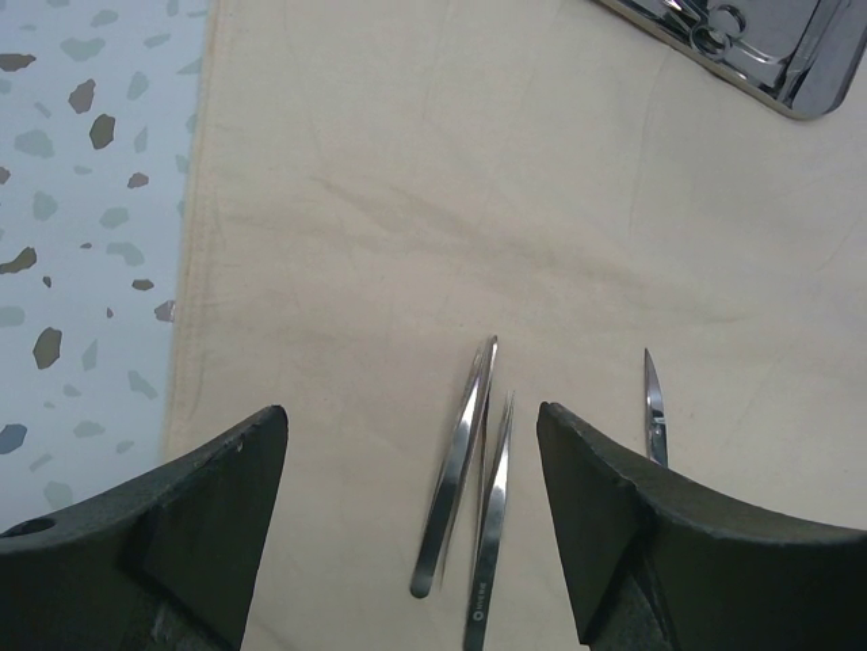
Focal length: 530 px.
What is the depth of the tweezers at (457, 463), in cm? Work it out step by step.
Actual size ≈ 13.8 cm
Endpoints: (417, 597), (496, 338)
Apparent size = √((496 − 417)² + (597 − 338)²) = 271 px
Distance from the camera = focal length × actual size ÷ apparent size = 530 × 13.8 ÷ 271 = 27.0 cm
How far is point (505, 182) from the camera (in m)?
0.307
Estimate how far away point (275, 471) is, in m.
0.139
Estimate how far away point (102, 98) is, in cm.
28.6
